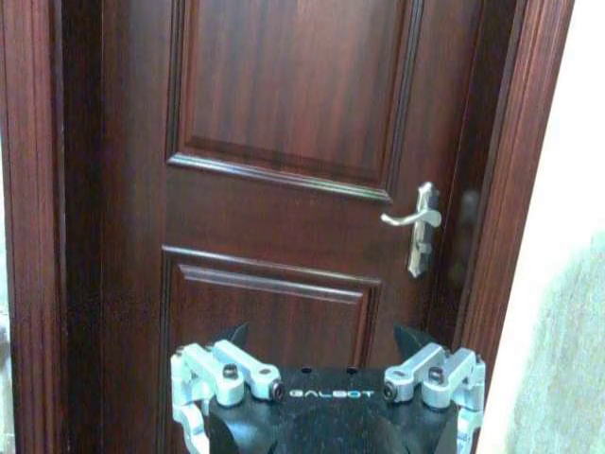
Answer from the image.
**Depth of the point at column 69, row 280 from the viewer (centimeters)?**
55.5 centimeters

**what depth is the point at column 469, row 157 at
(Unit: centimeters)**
60.0 centimeters

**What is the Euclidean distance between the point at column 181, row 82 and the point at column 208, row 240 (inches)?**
9.3 inches

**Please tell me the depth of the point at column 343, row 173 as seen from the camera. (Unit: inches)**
24.9 inches

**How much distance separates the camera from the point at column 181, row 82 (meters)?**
0.587 meters

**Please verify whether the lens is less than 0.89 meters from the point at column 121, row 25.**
Yes

